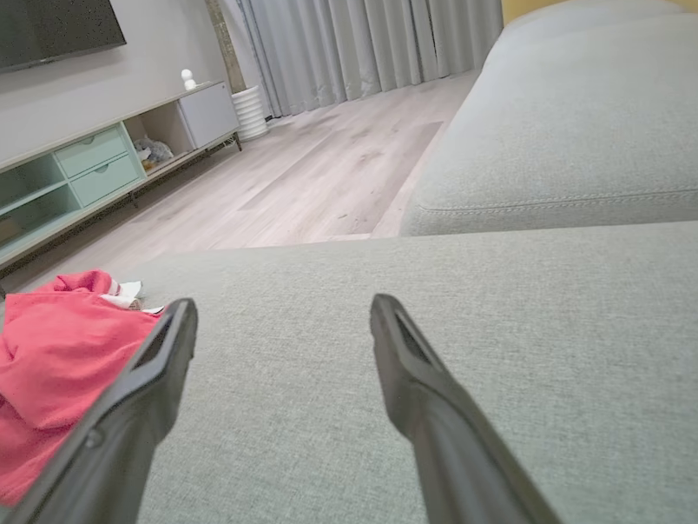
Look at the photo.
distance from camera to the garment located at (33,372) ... 0.25 meters
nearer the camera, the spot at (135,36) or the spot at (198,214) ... the spot at (198,214)
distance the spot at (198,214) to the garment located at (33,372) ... 1.81 meters
